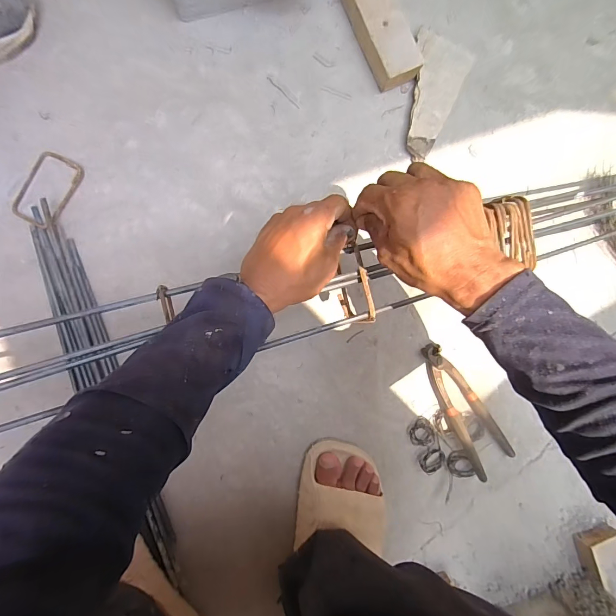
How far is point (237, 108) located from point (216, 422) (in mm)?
456

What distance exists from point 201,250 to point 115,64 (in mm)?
281

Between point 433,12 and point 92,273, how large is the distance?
628mm

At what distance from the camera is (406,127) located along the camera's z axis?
533 millimetres

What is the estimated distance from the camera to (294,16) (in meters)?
0.51

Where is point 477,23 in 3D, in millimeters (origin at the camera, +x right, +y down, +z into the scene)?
(258, -432, 541)

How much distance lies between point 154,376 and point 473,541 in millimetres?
595

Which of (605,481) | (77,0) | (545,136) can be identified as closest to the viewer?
(605,481)

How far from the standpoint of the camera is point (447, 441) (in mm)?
560

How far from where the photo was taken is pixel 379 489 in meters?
0.52

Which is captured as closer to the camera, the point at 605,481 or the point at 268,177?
the point at 605,481

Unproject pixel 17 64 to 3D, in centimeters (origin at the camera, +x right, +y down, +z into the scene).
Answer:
(-39.0, -32.7, 47.8)

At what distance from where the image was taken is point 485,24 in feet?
1.78

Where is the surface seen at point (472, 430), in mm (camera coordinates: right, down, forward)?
(259, 193, 561)

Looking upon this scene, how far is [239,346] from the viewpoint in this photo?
29.2 centimetres

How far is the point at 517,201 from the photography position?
0.46 m

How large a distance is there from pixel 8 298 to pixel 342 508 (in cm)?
54.3

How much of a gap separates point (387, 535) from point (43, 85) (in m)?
0.82

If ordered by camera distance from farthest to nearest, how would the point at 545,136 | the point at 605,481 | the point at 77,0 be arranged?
1. the point at 545,136
2. the point at 77,0
3. the point at 605,481

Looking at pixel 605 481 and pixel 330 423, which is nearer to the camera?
pixel 605 481

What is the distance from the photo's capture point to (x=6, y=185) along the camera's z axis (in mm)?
482

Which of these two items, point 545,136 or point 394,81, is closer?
point 394,81

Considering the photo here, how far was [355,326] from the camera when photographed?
54.2cm
